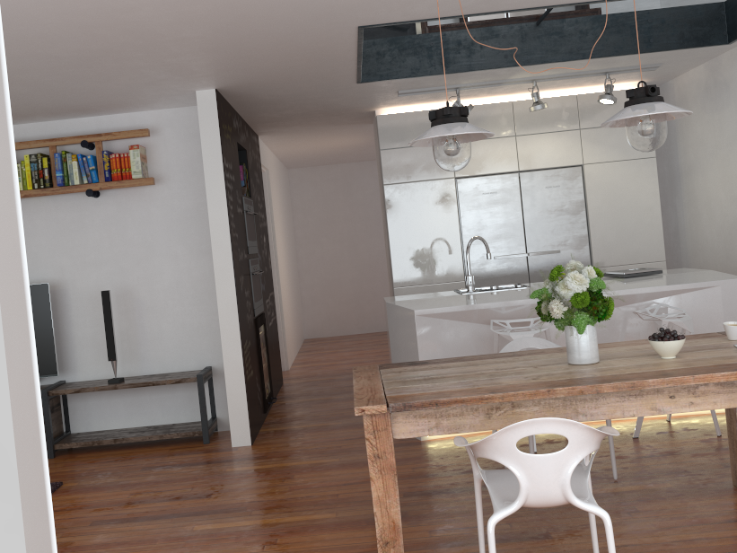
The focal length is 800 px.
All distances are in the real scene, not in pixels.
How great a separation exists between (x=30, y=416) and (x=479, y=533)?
235 centimetres

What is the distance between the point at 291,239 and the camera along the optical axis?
36.1 feet

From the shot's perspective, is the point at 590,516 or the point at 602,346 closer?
the point at 590,516

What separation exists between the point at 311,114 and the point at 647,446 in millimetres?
3929

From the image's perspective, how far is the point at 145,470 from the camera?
16.9ft

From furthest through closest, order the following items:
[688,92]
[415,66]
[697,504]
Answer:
1. [688,92]
2. [415,66]
3. [697,504]

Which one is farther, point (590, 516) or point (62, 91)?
point (62, 91)

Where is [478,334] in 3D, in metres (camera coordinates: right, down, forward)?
(0.72, 0.38, 5.24)

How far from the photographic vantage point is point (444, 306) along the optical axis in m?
5.19

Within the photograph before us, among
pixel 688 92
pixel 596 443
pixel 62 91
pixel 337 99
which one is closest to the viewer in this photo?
pixel 596 443

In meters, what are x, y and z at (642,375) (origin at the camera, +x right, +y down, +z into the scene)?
(1.04, 0.37, 3.08)

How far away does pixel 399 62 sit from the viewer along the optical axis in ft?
19.0

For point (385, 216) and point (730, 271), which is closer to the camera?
point (730, 271)

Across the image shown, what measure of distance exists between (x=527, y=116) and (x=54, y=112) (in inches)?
155

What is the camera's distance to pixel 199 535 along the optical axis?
3.88 meters

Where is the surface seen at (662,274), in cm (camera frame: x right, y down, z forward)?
(208, -2, 574)

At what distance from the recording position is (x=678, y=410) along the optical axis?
306 centimetres

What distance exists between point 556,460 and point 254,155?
530 centimetres

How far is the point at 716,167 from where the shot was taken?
6.51 meters

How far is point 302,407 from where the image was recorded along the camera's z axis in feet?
22.2

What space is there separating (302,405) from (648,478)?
333cm

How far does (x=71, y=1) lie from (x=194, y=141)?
8.74ft

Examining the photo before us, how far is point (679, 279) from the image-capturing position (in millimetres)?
5386
